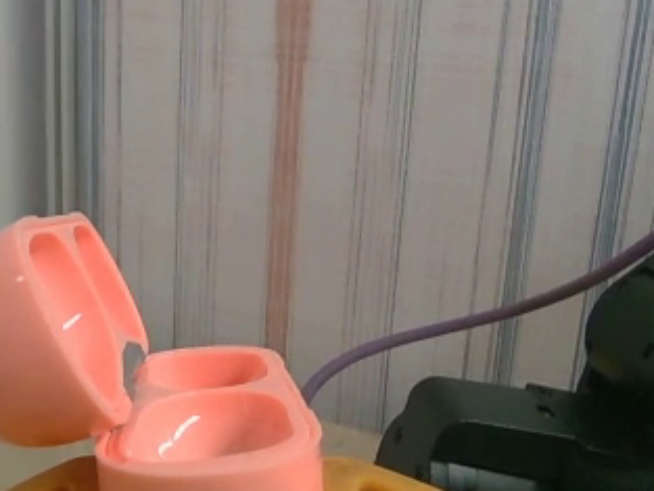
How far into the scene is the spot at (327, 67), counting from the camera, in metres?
0.782 metres.
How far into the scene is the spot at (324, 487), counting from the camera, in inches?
3.2 inches.
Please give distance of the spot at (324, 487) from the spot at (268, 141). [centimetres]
74.8 centimetres.
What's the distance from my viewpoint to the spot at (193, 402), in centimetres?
7.7 centimetres.
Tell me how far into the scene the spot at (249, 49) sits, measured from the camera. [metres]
0.799 metres.
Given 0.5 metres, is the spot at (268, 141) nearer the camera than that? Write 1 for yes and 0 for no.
0
